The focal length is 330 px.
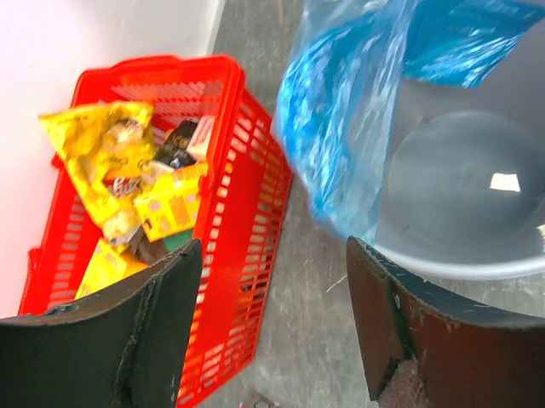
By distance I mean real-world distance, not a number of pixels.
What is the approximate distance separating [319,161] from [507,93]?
34.9 cm

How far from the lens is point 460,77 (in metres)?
0.311

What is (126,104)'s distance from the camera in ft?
1.793

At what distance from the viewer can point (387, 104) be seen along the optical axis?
0.224m

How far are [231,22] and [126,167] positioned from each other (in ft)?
1.294

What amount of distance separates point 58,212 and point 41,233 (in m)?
0.056

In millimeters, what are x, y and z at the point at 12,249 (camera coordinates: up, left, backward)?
(-68, 403, -501)

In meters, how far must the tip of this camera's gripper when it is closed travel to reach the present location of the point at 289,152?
0.131

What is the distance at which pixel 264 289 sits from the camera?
545 millimetres

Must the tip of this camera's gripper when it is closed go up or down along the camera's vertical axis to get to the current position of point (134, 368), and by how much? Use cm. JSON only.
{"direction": "down", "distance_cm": 2.0}

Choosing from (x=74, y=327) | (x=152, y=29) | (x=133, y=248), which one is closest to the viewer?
(x=74, y=327)

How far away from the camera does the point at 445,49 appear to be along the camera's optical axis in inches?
11.98

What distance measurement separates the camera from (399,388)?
0.086 meters

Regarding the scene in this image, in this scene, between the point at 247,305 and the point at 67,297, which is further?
the point at 67,297

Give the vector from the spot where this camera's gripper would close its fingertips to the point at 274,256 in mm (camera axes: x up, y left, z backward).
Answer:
(-66, 3, -411)

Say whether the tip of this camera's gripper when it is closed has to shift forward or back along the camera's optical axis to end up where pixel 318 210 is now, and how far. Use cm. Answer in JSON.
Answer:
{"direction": "forward", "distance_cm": 9.8}

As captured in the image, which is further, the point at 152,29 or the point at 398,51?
the point at 152,29

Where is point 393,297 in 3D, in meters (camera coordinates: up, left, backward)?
(-0.025, -0.032, -0.091)

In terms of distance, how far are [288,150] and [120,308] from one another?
0.673 feet

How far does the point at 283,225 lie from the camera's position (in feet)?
1.889

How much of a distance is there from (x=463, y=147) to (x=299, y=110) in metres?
0.308

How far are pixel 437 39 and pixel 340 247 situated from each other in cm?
31.4

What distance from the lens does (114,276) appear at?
1.617ft

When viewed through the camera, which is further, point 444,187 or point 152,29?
point 152,29

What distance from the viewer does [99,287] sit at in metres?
0.509

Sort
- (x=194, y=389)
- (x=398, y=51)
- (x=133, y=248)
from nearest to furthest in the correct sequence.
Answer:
1. (x=398, y=51)
2. (x=194, y=389)
3. (x=133, y=248)

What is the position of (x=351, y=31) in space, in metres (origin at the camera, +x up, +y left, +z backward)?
(0.129, -0.054, -0.245)
